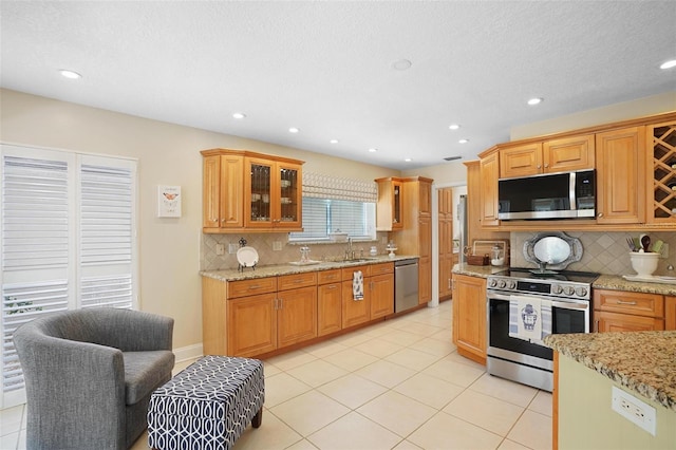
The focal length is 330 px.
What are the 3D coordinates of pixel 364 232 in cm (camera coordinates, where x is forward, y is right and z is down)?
(576, 47, 14)

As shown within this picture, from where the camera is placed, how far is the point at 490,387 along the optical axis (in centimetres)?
294

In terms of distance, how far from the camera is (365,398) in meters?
2.75

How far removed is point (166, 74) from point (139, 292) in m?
2.10

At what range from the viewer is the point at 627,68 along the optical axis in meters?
2.36

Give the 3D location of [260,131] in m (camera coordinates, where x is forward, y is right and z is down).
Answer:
(3.85, -0.91, -1.10)

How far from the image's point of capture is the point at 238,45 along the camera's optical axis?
2.05m

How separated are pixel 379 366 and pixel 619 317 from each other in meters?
2.11

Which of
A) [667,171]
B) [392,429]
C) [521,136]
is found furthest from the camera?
[521,136]

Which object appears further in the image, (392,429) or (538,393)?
(538,393)

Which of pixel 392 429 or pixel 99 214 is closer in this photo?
pixel 392 429

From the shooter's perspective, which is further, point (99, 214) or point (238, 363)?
point (99, 214)

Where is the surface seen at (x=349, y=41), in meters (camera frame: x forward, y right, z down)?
(2.00, 0.07, -1.12)

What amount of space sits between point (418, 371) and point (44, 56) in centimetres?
393

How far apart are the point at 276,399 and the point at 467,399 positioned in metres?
1.59

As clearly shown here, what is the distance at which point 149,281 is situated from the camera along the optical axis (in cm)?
334

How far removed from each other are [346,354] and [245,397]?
1820 mm

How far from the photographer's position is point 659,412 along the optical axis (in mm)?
954

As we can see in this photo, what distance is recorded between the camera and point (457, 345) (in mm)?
3662

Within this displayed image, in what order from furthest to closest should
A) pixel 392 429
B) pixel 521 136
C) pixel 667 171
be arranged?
pixel 521 136 > pixel 667 171 > pixel 392 429

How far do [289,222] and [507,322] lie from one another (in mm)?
2628

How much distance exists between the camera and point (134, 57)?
218 cm

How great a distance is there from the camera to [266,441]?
7.26 feet
